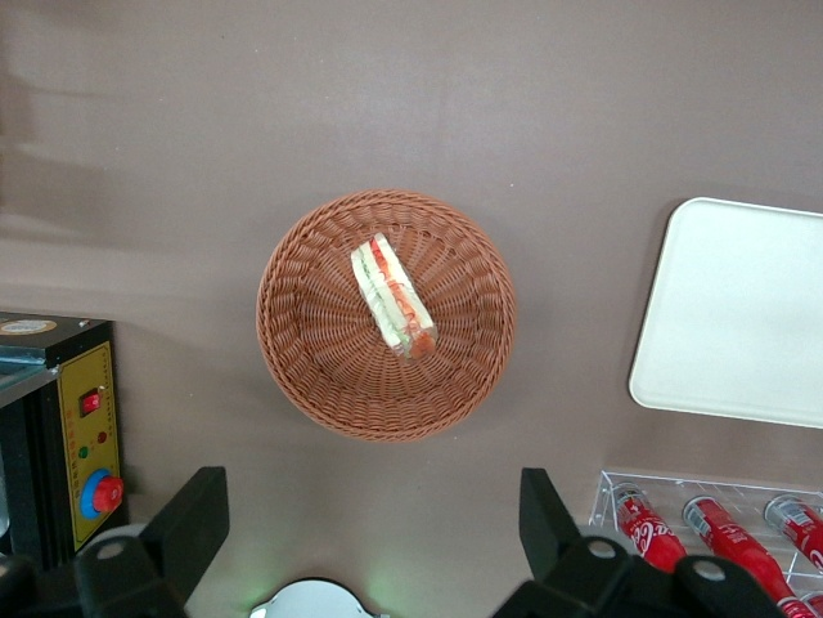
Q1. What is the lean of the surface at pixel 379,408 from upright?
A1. 35°

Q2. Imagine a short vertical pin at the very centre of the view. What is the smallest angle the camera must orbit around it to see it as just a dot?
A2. 13°

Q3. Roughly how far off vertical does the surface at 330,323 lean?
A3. 88°

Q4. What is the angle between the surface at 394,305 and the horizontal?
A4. 53°

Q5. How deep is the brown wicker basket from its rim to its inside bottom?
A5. 4.5 cm

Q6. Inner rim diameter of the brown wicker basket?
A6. 27.3 cm

